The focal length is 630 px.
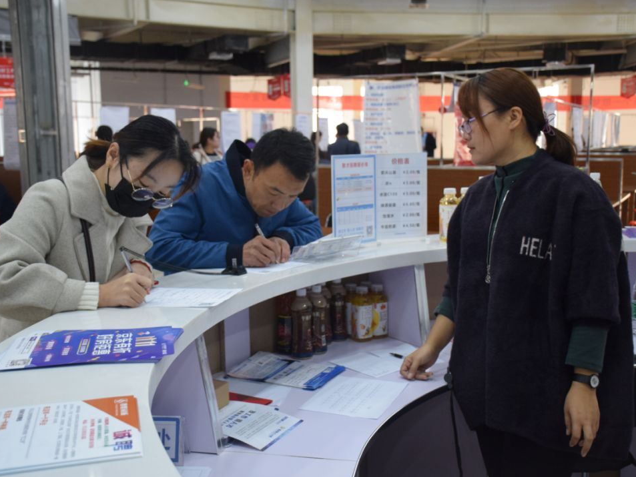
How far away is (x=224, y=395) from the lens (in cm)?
192

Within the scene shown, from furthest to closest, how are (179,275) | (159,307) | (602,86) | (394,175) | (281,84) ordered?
(602,86) > (281,84) > (394,175) > (179,275) > (159,307)

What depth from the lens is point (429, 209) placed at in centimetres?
566

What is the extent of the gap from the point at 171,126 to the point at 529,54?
594 inches

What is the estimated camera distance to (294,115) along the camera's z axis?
34.2ft

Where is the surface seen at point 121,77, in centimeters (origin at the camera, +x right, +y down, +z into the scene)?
(-473, -386, 1511)

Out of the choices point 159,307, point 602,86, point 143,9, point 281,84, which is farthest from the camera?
point 602,86

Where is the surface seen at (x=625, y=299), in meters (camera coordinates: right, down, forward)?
(0.75, 0.15, 1.55)

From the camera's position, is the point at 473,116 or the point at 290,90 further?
the point at 290,90

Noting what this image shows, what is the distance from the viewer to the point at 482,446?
1737 millimetres

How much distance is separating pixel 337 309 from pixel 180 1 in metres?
8.44

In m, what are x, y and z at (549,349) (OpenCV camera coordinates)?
(0.56, 0.27, 1.53)

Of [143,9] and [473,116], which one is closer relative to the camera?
[473,116]

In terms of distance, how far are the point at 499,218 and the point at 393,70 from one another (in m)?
13.5

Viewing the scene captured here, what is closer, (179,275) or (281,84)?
(179,275)

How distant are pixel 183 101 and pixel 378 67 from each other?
504 centimetres

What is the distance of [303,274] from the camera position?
6.87 feet

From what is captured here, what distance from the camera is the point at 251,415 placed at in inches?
73.6

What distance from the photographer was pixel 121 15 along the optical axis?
924 cm

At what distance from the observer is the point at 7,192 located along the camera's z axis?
7.48 m

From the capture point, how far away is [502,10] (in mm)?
10655

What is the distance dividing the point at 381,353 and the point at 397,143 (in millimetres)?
2979

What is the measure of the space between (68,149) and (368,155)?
2766 mm
